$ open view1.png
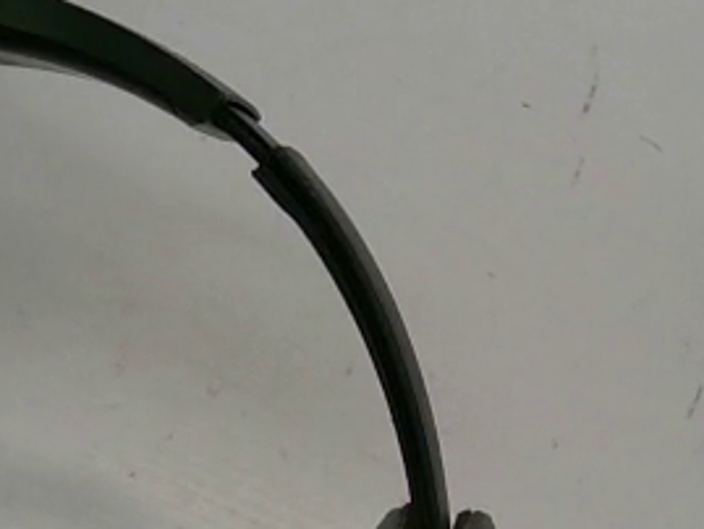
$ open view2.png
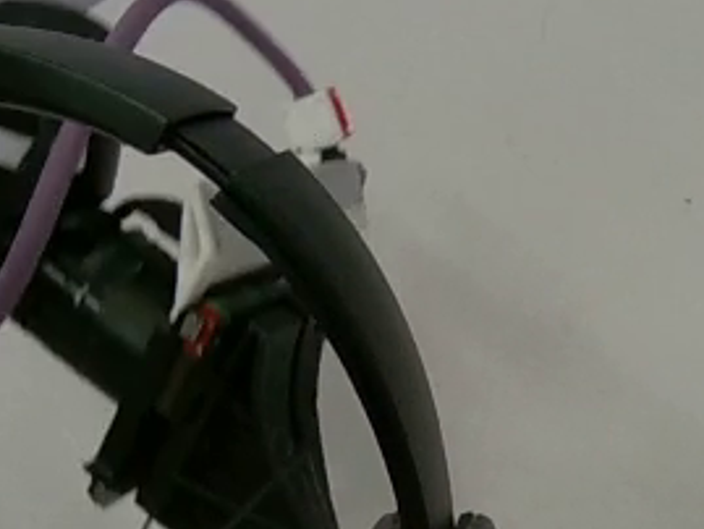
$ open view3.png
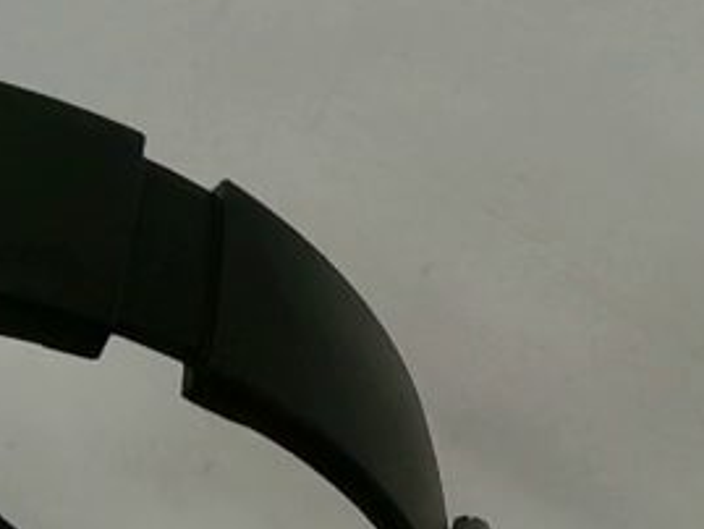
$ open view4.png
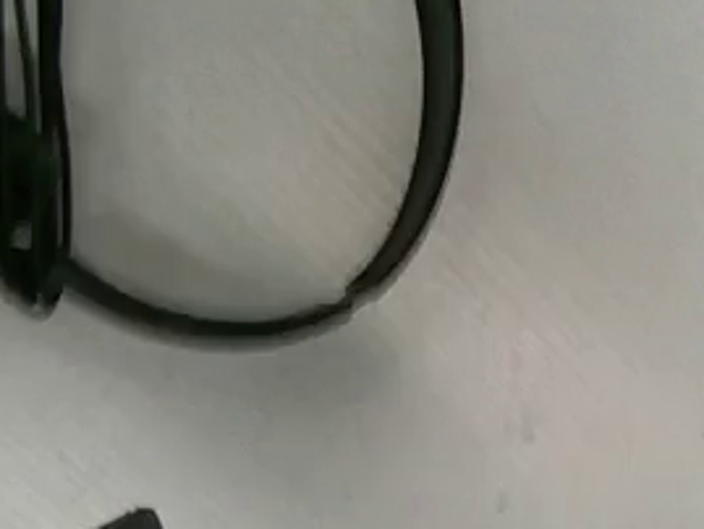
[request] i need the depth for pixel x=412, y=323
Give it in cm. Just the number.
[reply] 31.1
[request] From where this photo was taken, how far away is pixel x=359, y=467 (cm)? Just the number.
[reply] 31.0
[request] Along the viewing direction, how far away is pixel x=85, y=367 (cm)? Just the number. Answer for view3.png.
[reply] 60.1
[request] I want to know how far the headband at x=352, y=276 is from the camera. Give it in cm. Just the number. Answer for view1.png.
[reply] 12.7
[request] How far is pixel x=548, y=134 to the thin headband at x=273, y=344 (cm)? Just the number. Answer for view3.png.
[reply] 42.8
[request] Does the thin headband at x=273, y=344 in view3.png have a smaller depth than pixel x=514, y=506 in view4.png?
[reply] yep
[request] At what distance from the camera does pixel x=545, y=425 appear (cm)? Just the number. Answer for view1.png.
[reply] 37.7
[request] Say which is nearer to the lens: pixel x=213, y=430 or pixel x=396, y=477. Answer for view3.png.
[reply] pixel x=396, y=477
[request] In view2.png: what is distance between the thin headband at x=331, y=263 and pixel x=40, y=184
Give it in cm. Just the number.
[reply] 27.0
